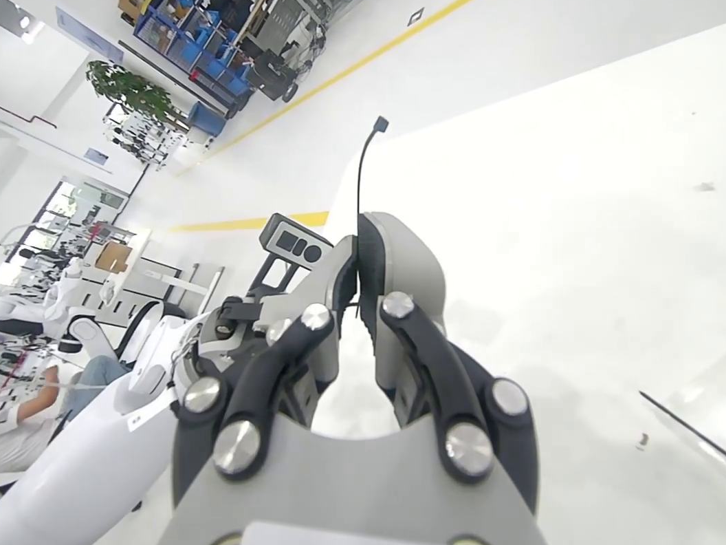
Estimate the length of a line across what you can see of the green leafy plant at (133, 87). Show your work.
True size ≈ 56.8 cm
Edges: (123, 107), (141, 75)
Size in the image = sqrt((141 - 123)^2 + (107 - 75)^2) = 37 px
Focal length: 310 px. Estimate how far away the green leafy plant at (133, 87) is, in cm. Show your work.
Distance = focal length * true size / size in the image = 310 * 56.8 / 37 = 475.9 cm
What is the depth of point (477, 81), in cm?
159.5
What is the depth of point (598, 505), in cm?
21.8
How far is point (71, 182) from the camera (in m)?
5.287
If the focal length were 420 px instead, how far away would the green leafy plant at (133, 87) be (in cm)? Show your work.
Distance = focal length * true size / size in the image = 420 * 56.8 / 37 = 644.8 cm
